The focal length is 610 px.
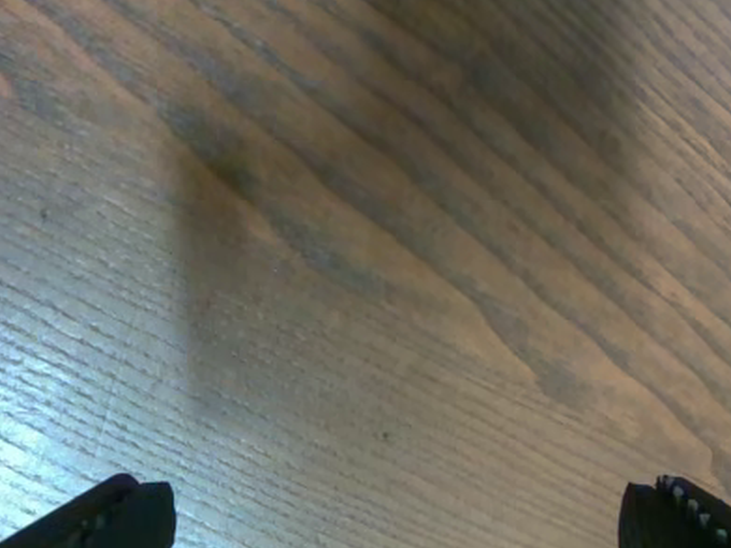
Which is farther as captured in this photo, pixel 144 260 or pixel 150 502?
pixel 144 260

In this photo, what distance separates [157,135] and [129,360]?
5.8 cm

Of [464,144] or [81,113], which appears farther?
[464,144]

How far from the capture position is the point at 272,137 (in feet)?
0.534

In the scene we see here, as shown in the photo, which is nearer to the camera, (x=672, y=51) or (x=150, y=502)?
(x=150, y=502)

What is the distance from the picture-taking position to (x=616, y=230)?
19.0 cm

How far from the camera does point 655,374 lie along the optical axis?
7.82 inches

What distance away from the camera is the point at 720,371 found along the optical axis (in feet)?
0.673

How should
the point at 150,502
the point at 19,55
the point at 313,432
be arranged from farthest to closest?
the point at 313,432 → the point at 19,55 → the point at 150,502

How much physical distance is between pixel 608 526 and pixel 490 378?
7.2 centimetres

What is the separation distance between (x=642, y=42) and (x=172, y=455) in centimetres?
18.5

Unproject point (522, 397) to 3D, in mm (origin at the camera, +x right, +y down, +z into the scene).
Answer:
(50, 39, 187)

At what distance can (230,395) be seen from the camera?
16.6 centimetres

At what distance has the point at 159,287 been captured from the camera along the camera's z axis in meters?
0.160

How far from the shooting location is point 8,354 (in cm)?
15.3

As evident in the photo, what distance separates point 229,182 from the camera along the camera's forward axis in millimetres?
161

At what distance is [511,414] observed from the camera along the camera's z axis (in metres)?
0.187

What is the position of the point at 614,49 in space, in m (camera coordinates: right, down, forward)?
(0.076, -0.069, 0.184)

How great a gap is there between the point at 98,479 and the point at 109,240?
62 mm

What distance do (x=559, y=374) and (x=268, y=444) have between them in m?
0.093

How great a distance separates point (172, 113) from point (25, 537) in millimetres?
111

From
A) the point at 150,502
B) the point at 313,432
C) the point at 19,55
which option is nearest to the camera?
the point at 150,502

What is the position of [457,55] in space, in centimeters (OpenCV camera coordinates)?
(2.6, -6.2, 17.3)
